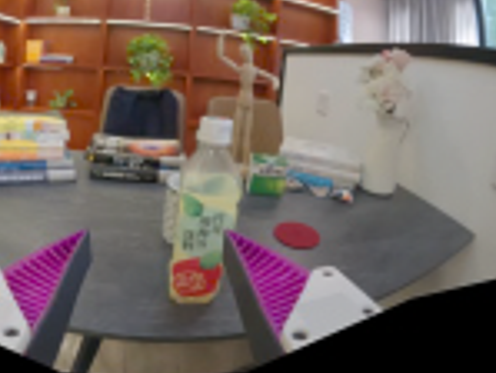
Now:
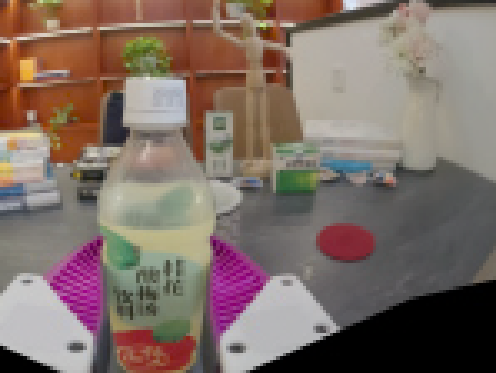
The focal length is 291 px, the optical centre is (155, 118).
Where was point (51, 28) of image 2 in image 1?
[62, 14]
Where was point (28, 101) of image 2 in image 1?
[30, 81]
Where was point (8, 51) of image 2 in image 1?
[17, 31]
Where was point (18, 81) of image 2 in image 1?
[23, 61]
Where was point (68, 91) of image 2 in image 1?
[69, 77]
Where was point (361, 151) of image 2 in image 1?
[325, 169]
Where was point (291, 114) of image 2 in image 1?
[275, 129]
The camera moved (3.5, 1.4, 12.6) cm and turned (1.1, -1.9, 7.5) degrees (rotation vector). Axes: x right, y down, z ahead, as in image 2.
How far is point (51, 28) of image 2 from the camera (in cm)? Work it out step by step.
Same point in image 1: (62, 14)
Lens distortion: too large to triangulate
Estimated depth ≈ 249.8 cm
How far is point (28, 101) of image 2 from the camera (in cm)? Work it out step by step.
Same point in image 1: (30, 81)
Lens distortion: too large to triangulate
Estimated depth ≈ 273.9 cm
